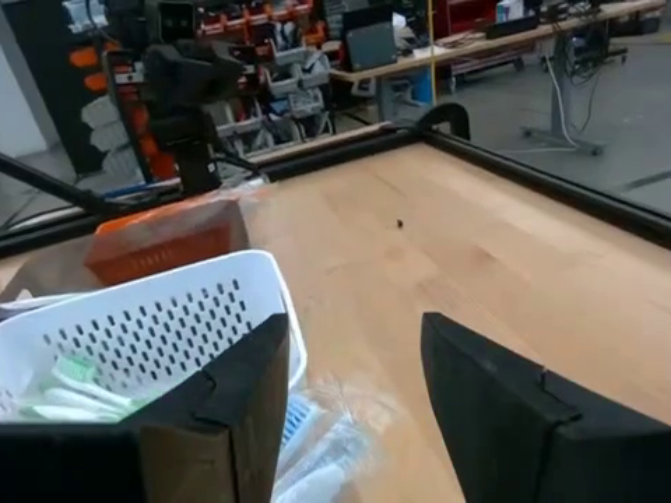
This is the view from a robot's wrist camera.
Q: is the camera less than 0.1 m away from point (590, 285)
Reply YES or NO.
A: NO
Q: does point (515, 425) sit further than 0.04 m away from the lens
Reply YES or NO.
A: YES
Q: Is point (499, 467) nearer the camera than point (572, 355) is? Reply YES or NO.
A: YES
